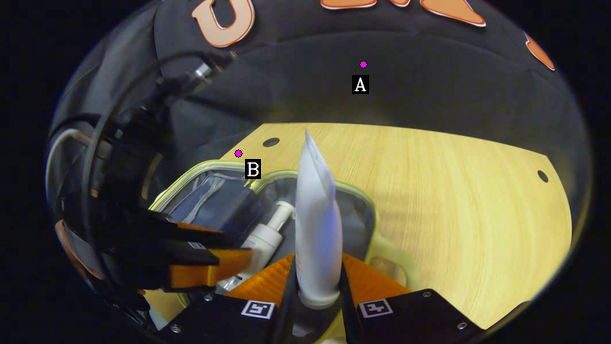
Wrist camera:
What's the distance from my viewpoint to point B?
21.1 in

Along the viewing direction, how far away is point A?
13.0 in

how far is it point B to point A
17.4 in

